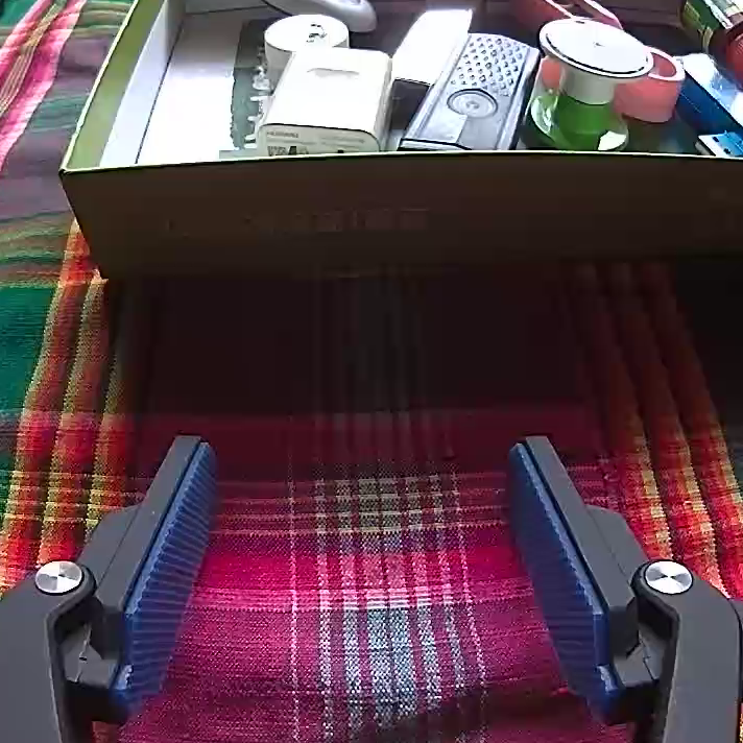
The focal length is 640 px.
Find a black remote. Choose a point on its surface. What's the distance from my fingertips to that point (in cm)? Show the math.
Where the fingertips would meet: at (356, 455), depth ≈ 13.1 cm
Black remote: at (477, 103), depth ≈ 16.2 cm
Forward = object depth - fingertip depth = 16.2 - 13.1 = 3.1 cm
Right of the fingertips ≈ 3.2 cm
Down from the fingertips ≈ -8.3 cm
Total distance = √(forward² + right² + down²) = √(3.1² + 3.2² + (-8.3)²) = 9.4 cm
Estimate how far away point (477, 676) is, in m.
0.099
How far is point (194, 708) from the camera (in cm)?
9.6
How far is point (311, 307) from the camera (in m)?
0.153
